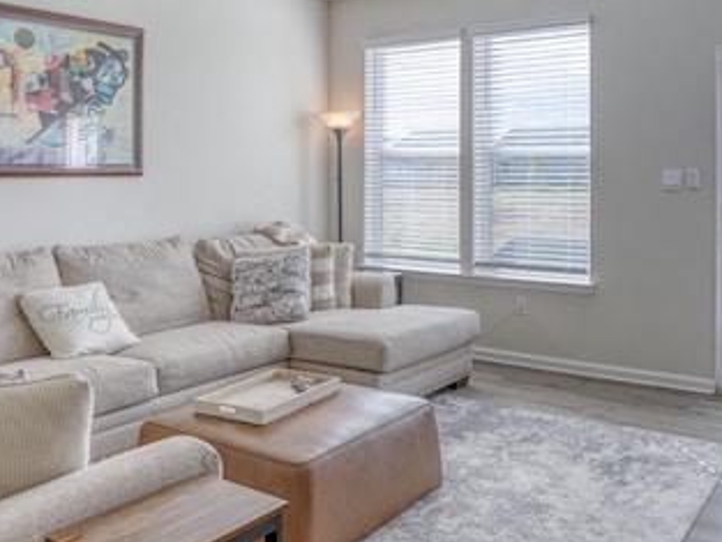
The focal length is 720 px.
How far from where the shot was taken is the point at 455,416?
3.91 m

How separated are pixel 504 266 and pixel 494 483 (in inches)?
83.7

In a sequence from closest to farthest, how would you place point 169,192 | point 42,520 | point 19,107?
point 42,520 → point 19,107 → point 169,192

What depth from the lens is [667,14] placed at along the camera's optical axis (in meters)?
4.03

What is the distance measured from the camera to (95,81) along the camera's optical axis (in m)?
4.21

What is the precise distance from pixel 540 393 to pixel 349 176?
2.33 m

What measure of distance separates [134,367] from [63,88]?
1706 mm

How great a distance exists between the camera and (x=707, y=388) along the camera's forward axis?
13.6 ft

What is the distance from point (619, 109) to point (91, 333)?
3.22 m

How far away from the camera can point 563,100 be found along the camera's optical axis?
4503 millimetres

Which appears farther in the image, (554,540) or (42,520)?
(554,540)

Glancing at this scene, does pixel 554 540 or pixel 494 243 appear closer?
pixel 554 540

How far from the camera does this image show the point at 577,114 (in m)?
4.46

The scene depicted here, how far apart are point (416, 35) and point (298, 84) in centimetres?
97

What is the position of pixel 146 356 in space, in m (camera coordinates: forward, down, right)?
(3.57, 0.38, -0.97)

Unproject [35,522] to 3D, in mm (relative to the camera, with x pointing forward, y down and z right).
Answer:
(1496, 461, -595)

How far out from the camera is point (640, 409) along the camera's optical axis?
3.93m

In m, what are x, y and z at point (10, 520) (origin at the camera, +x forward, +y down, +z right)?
(1.48, 0.45, -0.63)

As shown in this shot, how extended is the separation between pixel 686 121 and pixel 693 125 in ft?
0.17

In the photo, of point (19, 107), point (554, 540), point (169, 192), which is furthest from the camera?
point (169, 192)

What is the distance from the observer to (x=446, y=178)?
5131mm

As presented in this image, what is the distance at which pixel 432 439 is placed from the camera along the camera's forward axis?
2.99 m
